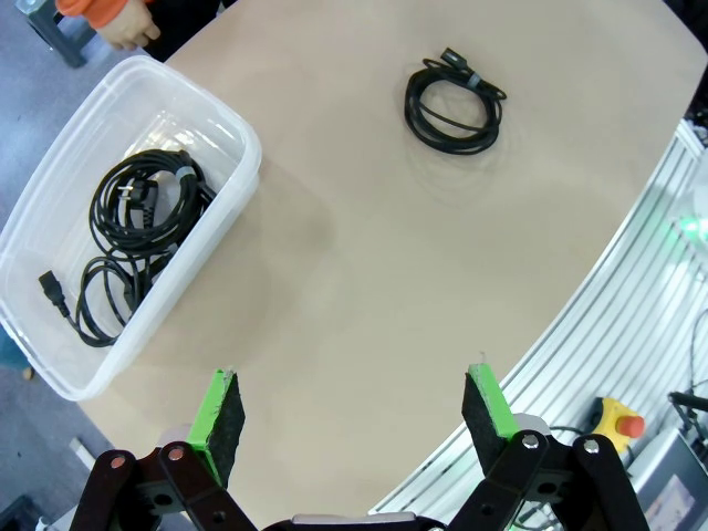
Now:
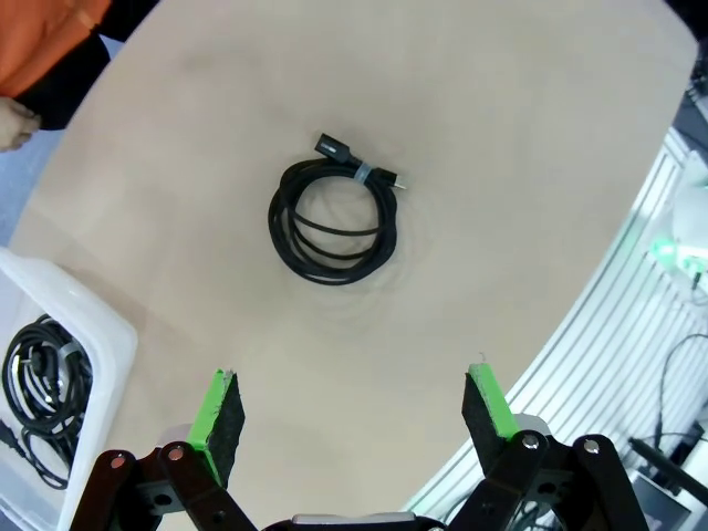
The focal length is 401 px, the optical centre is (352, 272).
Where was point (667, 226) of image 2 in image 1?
[690, 204]
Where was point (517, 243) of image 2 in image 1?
[583, 157]
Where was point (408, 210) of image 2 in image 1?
[506, 117]
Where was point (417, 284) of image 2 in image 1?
[511, 171]
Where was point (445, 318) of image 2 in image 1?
[532, 202]
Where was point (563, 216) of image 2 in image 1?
[615, 146]
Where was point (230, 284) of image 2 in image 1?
[358, 147]
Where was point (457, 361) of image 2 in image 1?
[541, 242]
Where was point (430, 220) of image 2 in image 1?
[521, 126]
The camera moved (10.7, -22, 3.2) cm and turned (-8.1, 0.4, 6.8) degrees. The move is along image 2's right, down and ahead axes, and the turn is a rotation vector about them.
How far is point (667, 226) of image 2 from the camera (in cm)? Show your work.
In image 1: (690, 204)
Lens distortion: too large to triangulate
Depth by eye ~ 54.5 cm
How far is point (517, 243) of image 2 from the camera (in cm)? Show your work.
In image 1: (583, 157)
Lens distortion: too large to triangulate
Depth by eye ~ 40.1 cm
